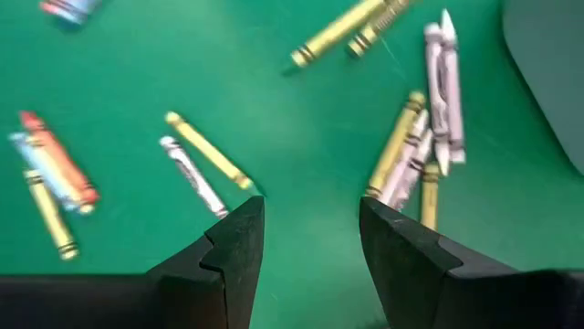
Which half, bottom or top, does the yellow-green crayon at (431, 169) occupy after the frame is given a three-quarter turn clockwise?
A. bottom
B. top
Answer: B
If a person described the yellow-green crayon at (431, 169) as being to the left of the yellow crayon at (64, 240) here, did they make an error?
A. no
B. yes
Answer: B
Reading the photo right to left like a line of Arabic text, do you come to the yellow crayon at (64, 240) before or after the photo's centre?
A. after
B. before
Answer: A
